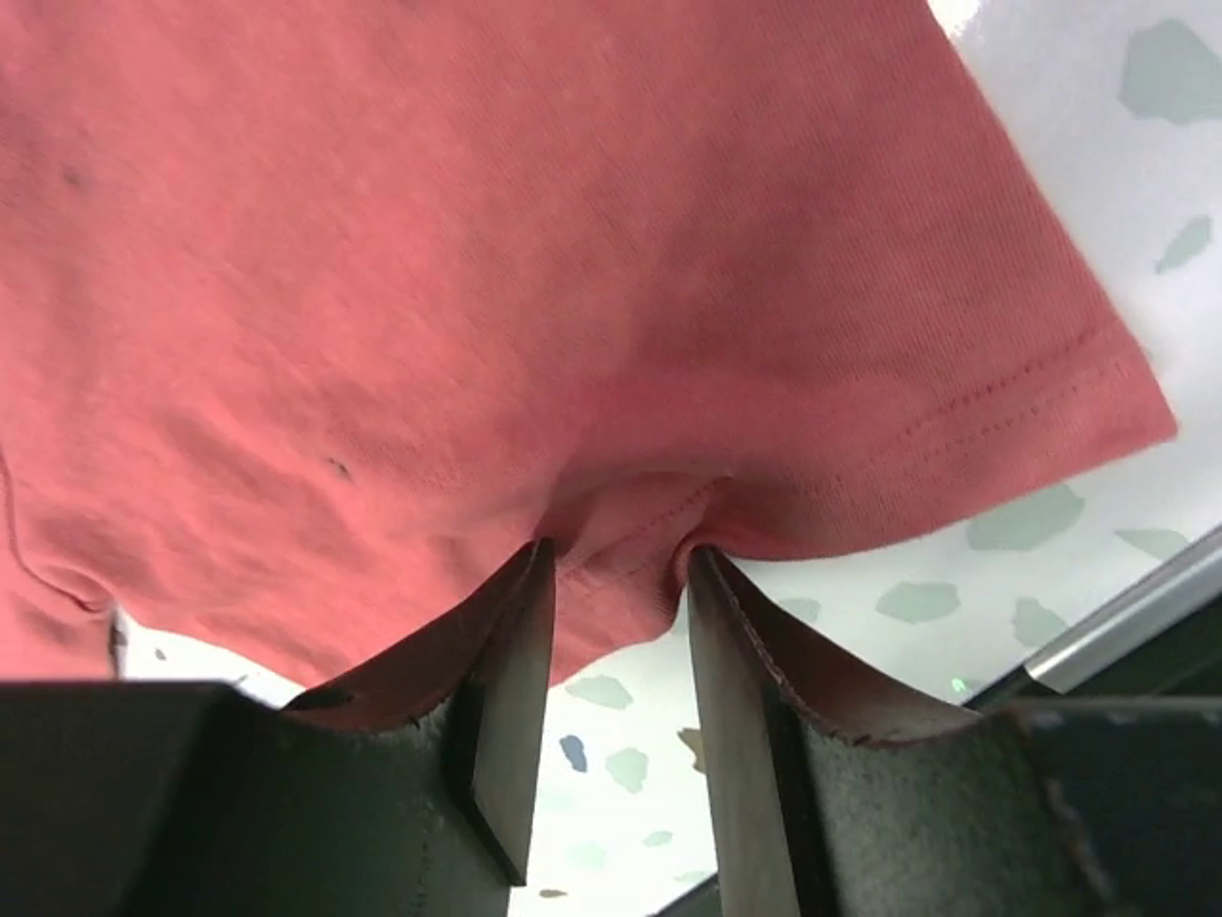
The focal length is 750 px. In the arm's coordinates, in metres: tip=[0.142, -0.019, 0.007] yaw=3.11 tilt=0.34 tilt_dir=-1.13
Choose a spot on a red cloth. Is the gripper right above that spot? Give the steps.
Red cloth: at (388, 291)
Where the gripper would land: (619, 560)
Gap right in the image ≈ -0.039 m
Gap up in the image ≈ 0.054 m
Image right, in the arm's axes = (cos(yaw), sin(yaw)) = (cos(3.11), sin(3.11)) = (-1.000, 0.032)
Image up, in the arm's axes = (-sin(yaw), cos(yaw)) = (-0.032, -1.000)
Move = gap right × image right + gap up × image up = -0.039 × (-1.000, 0.032) + 0.054 × (-0.032, -1.000) = (0.037, -0.055) m
Goal = tip + move = (0.142, -0.019) + (0.037, -0.055) = (0.179, -0.074) m
Distance to move = √(0.037² + (-0.055)²) = 0.066 m
Lined up (within 0.02 m)? 0.066 ≥ 0.02, so no
